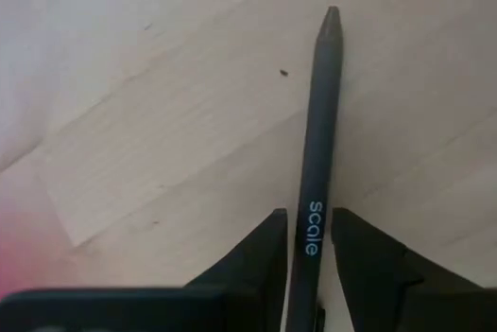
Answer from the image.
To land the fingertips on the dark pencil, translate the gripper 0.2 centimetres left, 1.8 centimetres up and 0.4 centimetres back.
In the camera picture, the jaws need to travel toward the black pen by going up.
